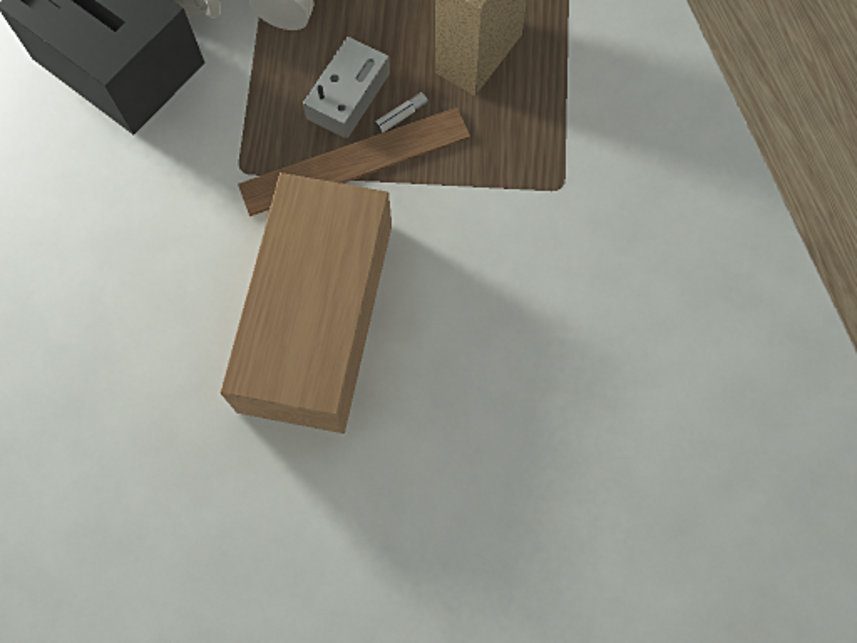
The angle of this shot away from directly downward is 19 deg.
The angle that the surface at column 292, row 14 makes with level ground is 90 deg.
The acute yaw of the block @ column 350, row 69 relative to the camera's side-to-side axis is 61 deg.
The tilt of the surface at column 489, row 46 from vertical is 0 deg.
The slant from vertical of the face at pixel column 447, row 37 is 0 deg.
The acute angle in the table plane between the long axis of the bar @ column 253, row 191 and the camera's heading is 70 deg.
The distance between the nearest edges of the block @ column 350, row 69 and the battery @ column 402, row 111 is 0.5 inches.
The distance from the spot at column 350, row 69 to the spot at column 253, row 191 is 4.7 inches.
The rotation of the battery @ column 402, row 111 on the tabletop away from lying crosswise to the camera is 36 deg.
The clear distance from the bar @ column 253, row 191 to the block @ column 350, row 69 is 0.3 inches.
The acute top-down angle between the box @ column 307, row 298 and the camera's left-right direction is 79 deg.
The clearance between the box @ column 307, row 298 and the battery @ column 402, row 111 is 2.9 inches.
